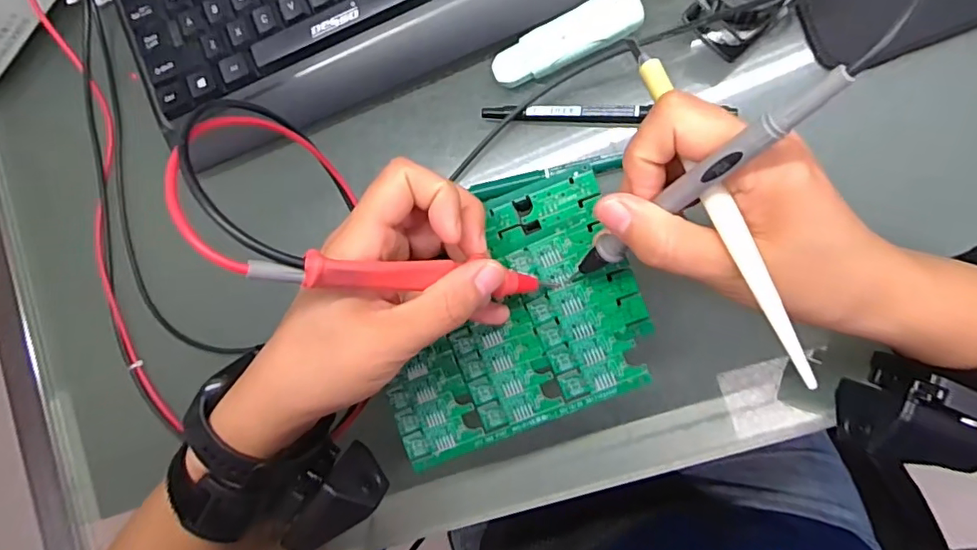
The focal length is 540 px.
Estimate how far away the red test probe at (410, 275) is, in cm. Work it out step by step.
Edge pixels: (247, 264), (540, 284)
Physical size ~ 12.1 cm
Apparent size = sqrt((540 - 247)**2 + (284 - 264)**2) = 294 px
Distance = focal length * physical size / apparent size = 540 * 12.1 / 294 = 22.2 cm
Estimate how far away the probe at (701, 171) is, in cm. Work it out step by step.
Edge pixels: (578, 271), (850, 72)
Physical size ~ 13.1 cm
Apparent size = sqrt((850 - 578)**2 + (271 - 72)**2) = 337 px
Distance = focal length * physical size / apparent size = 540 * 13.1 / 337 = 21.0 cm
